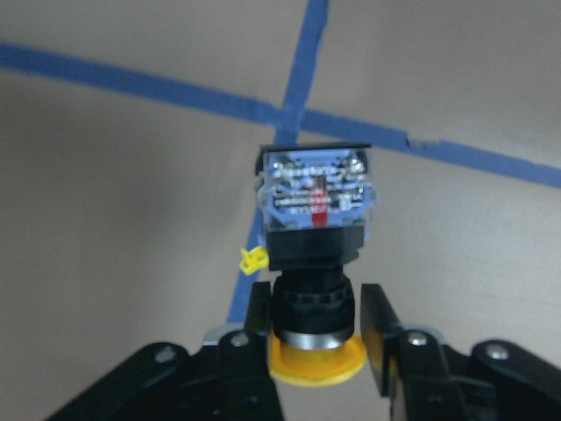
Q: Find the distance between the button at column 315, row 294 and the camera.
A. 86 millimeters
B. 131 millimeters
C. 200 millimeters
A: B
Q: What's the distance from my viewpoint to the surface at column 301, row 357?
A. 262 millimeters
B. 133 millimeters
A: B
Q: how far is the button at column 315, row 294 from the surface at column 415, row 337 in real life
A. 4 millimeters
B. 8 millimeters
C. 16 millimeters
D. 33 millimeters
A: D
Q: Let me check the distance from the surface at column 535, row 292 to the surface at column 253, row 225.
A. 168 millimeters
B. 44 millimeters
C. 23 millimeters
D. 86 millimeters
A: A
